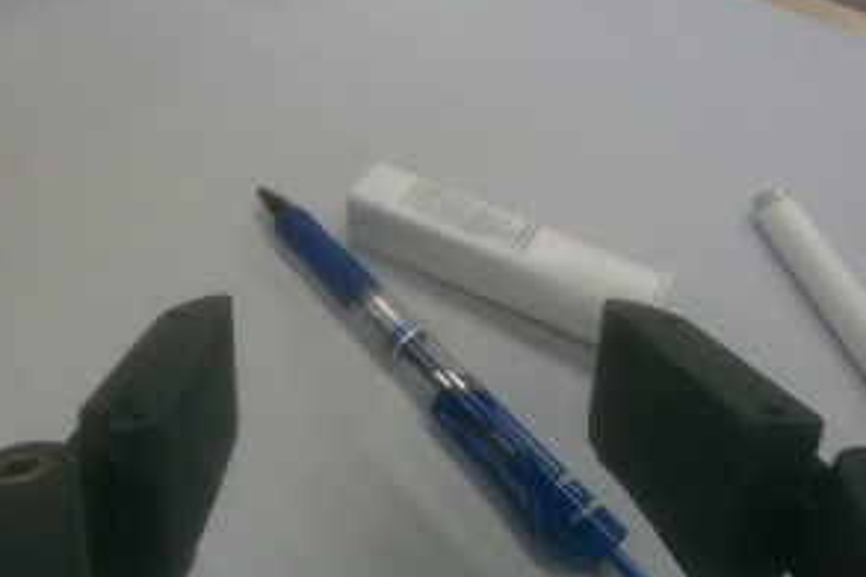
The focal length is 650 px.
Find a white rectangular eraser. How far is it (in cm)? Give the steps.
Pixel: (500, 250)
Edge pixels: (486, 298), (517, 218)
Apparent span = sqrt((517 - 486)^2 + (298 - 218)^2) = 86 px
True span ≈ 2.3 cm
Distance = focal length * true span / apparent span = 650 * 2.3 / 86 = 17.4 cm
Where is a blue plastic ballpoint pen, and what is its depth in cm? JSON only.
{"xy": [441, 392], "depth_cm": 15.5}
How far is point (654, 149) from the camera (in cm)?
24.2
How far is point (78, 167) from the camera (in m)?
0.214
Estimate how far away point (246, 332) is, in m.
0.173
